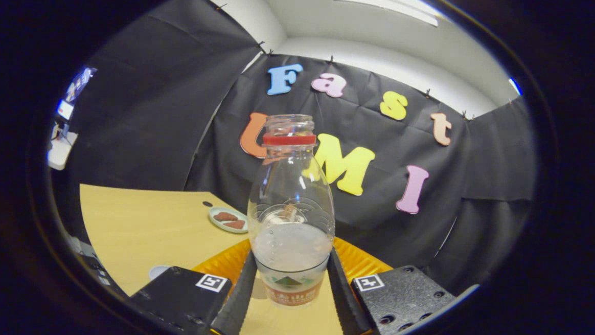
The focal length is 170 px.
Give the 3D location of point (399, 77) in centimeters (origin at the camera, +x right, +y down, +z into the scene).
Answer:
(83.3, -84.6, 97.4)

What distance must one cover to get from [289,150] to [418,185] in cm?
94.7

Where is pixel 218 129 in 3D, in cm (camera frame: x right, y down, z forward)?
(-56.6, -32.1, 107.9)

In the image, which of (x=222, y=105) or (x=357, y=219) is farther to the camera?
(x=222, y=105)

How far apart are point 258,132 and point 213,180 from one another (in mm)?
470

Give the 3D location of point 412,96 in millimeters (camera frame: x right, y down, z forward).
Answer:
(833, -593, 893)

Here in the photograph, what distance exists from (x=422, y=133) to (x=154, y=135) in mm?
1694

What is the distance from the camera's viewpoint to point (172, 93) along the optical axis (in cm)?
76.6

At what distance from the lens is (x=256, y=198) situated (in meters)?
0.100

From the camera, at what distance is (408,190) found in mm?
756

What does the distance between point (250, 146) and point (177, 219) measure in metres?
0.676

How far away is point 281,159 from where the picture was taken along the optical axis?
0.322 ft

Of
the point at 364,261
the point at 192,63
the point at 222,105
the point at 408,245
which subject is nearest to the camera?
the point at 364,261

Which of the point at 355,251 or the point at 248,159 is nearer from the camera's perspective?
the point at 355,251

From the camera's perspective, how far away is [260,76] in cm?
121.0

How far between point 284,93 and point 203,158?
79.4 centimetres

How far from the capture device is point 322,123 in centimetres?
96.7

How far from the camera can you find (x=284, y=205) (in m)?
0.093

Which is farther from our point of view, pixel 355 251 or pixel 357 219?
pixel 357 219

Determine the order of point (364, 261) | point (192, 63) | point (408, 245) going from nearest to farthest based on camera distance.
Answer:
point (364, 261) → point (408, 245) → point (192, 63)

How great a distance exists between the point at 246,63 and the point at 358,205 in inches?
62.16

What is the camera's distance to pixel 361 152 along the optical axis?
86.9 cm

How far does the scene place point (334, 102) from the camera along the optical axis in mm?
989
